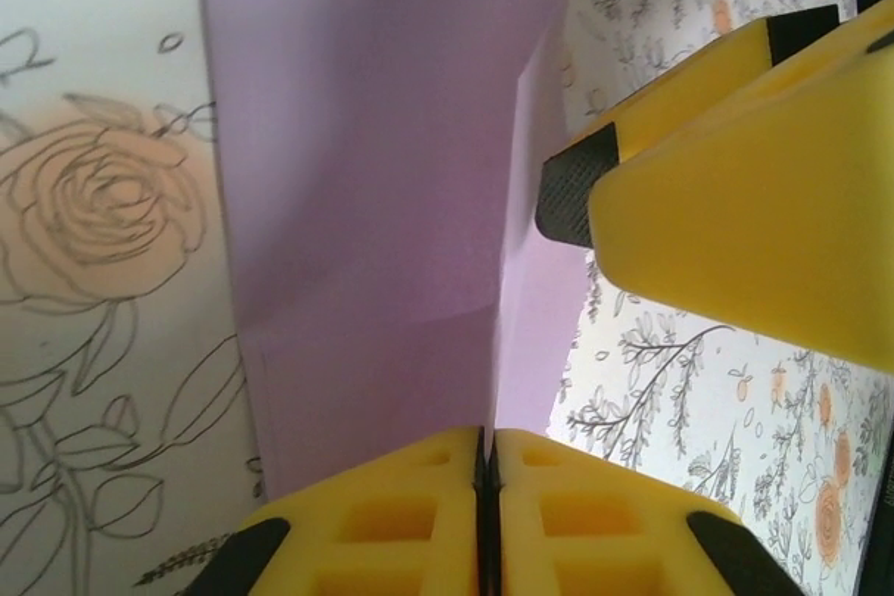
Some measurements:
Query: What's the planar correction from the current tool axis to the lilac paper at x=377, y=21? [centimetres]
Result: Move 2 centimetres to the left and 6 centimetres up.
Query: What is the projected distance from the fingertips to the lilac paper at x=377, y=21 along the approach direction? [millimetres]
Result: Approx. 58 millimetres.
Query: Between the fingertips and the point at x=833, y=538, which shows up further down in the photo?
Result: The point at x=833, y=538 is further down in the photo.
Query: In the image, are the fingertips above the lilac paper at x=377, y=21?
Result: No.
